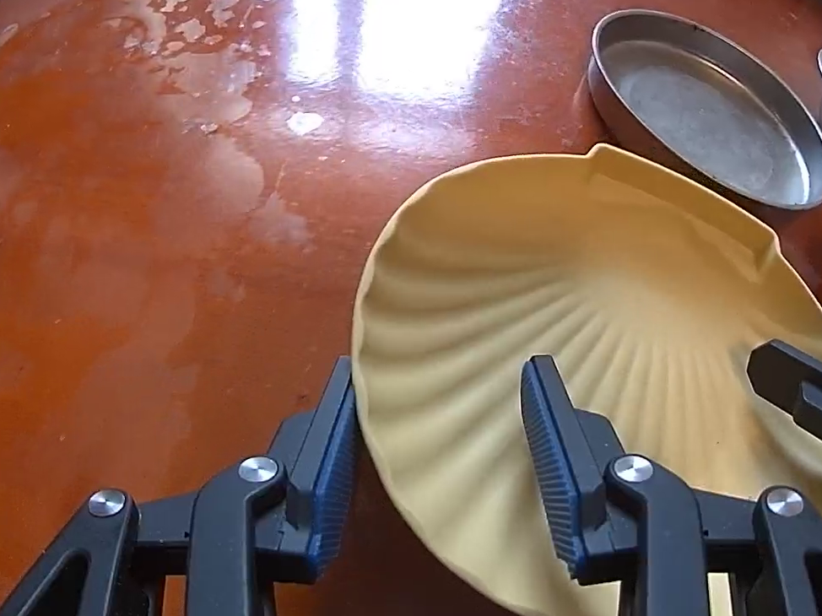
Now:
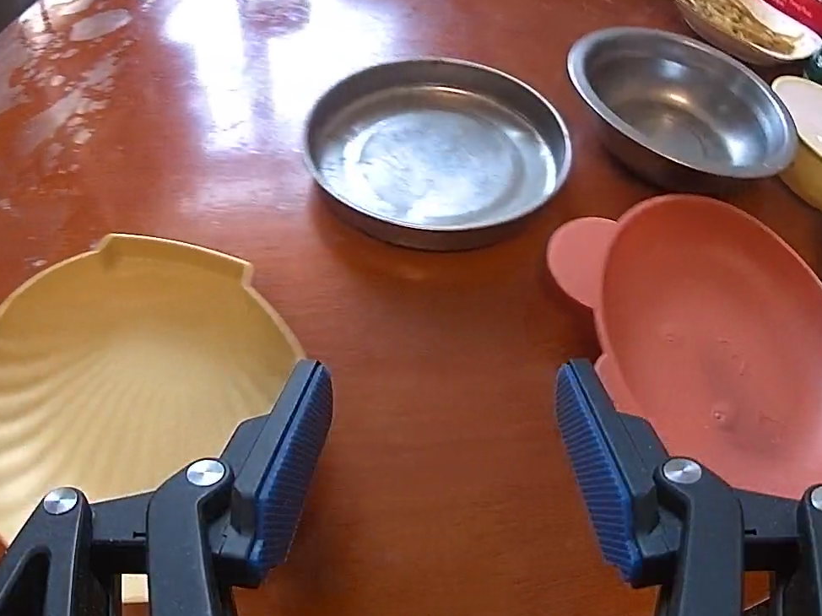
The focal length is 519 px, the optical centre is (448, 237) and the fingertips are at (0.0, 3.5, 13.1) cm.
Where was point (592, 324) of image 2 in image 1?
out of view
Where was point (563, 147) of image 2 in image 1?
[821, 148]
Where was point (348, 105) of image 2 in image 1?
[616, 43]
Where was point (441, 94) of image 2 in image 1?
[696, 62]
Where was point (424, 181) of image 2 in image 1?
[696, 143]
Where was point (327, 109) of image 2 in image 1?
[604, 39]
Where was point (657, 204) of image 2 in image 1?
out of view
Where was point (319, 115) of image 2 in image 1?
[600, 41]
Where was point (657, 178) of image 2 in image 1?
out of view
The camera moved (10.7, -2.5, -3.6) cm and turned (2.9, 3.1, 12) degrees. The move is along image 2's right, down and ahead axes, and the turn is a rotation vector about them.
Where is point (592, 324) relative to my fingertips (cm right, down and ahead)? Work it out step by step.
Match in image 1: out of view, so can't triangulate
Depth by eye ≈ 21.9 cm
Right of the camera ≈ 6.3 cm
Down from the camera ≈ 3.8 cm
From the fingertips = (right, down, depth) - fingertips = (6.3, 3.8, 21.9) - (0.0, 3.5, 13.1) = (6.3, 0.3, 8.8) cm
Between the fingers? no
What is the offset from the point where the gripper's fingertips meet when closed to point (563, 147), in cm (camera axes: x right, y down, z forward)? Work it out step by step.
Match in image 1: (821, 148)
Lens distortion: too large to triangulate
Depth by eye ≈ 26.2 cm
Right of the camera ≈ 6.0 cm
Down from the camera ≈ -4.7 cm
From the fingertips = (right, down, depth) - fingertips = (6.0, -4.7, 26.2) - (0.0, 3.5, 13.1) = (6.0, -8.2, 13.1) cm
Between the fingers? no
